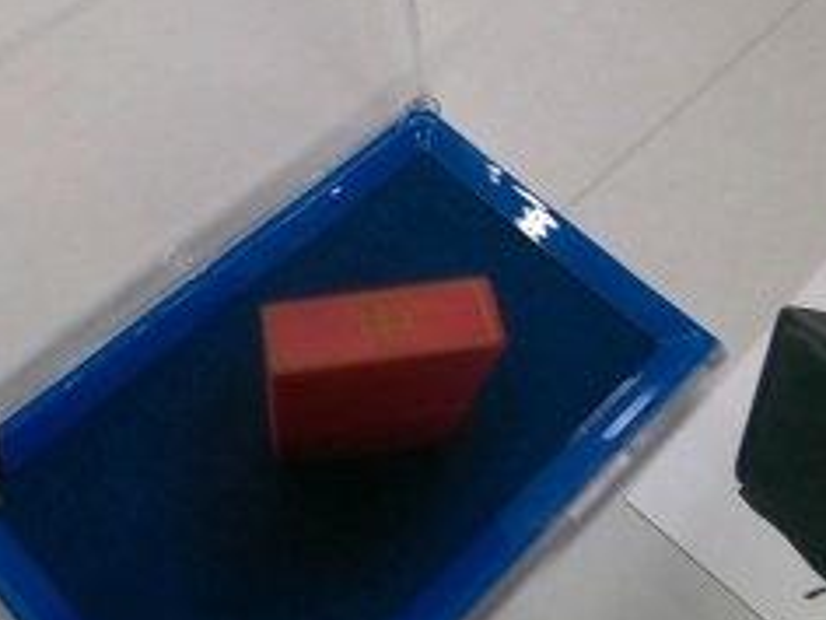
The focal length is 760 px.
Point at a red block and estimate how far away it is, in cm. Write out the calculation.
Position in the image: (383, 355)
Opposite edges: (266, 385), (498, 355)
Span in pixels = √((498 − 266)² + (385 − 355)²) = 234 px
Physical span ≈ 3.4 cm
Distance = focal length × physical span ÷ span in pixels = 760 × 3.4 ÷ 234 = 11.0 cm
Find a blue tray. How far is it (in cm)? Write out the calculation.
Position in the image: (239, 593)
Opposite edges: (166, 299), (475, 608)
Span in pixels = √((475 − 166)² + (608 − 299)²) = 437 px
Physical span ≈ 8.2 cm
Distance = focal length × physical span ÷ span in pixels = 760 × 8.2 ÷ 437 = 14.3 cm
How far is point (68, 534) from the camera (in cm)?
13.4
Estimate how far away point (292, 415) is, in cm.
12.0
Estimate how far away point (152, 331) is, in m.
0.149
